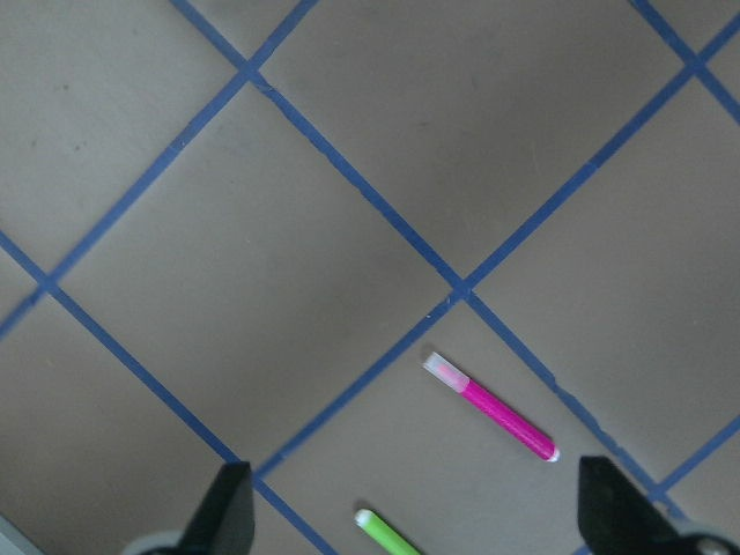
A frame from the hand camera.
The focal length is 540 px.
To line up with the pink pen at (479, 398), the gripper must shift right.
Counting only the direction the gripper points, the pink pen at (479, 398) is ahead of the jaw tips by 10 inches.
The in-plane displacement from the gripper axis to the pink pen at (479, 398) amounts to 3 inches to the right and 3 inches down.
